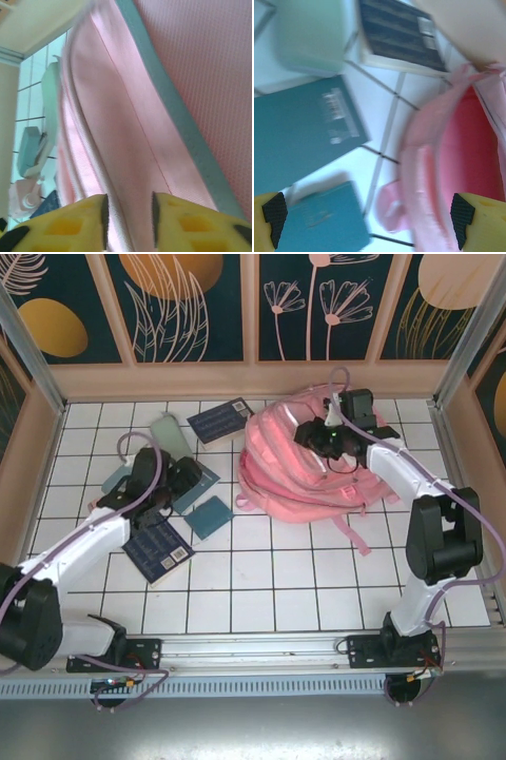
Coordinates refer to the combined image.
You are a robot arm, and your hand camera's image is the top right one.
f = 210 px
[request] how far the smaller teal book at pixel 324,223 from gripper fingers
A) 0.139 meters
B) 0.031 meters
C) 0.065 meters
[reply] A
